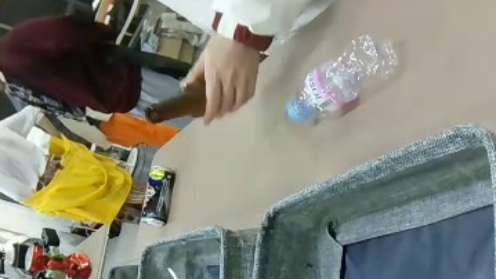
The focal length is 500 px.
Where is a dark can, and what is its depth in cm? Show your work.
Pixel: (162, 177)
Endpoints: (153, 224), (164, 168)
Size in the image = √((164 − 153)² + (224 − 168)²) = 57 px
True size ≈ 12.9 cm
Distance from the camera = focal length × true size / size in the image = 500 × 12.9 / 57 = 113.2 cm
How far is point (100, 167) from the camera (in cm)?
278.1
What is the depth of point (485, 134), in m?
0.288
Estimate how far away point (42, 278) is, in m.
1.015
